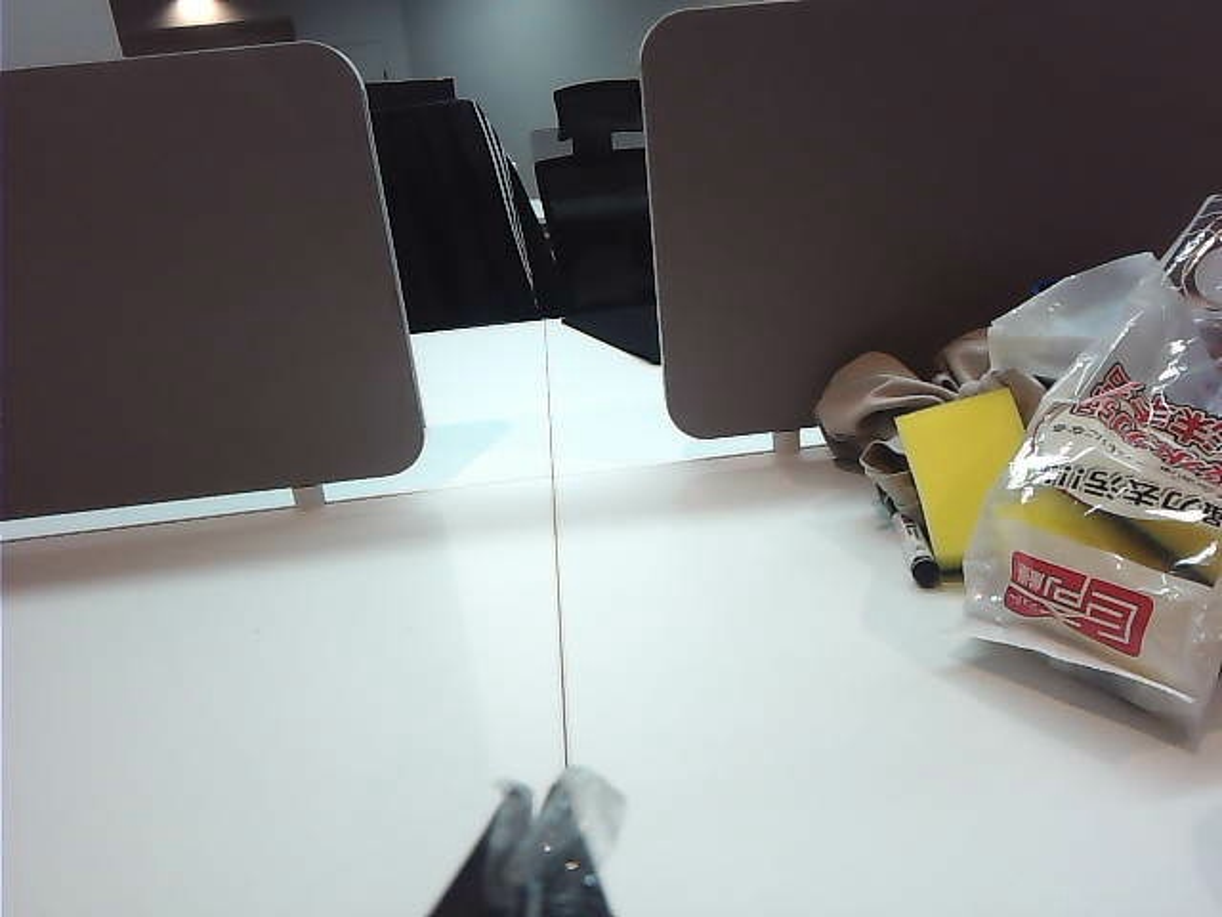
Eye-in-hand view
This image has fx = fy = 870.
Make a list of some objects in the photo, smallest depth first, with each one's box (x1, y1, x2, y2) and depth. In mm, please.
1. clear plastic bag: [964, 271, 1222, 726]; 393 mm
2. yellow sponge: [997, 487, 1169, 571]; 417 mm
3. black marker pen: [878, 489, 941, 588]; 528 mm
4. yellow sponge: [897, 388, 1023, 571]; 529 mm
5. clear plastic bag: [987, 252, 1161, 382]; 538 mm
6. dark brown desk divider: [0, 44, 424, 518]; 636 mm
7. dark brown desk divider: [643, 0, 1222, 437]; 648 mm
8. brown cloth: [815, 329, 1044, 522]; 648 mm
9. black office chair: [370, 80, 554, 332]; 2721 mm
10. black office chair: [535, 80, 661, 365]; 2924 mm

